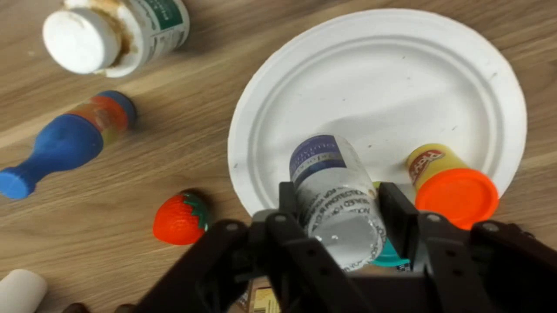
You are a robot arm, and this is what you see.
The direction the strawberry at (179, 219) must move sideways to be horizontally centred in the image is right.
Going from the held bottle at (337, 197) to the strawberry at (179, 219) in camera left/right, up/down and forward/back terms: 4.3 inches left, 1.3 inches down and 4.7 inches forward.
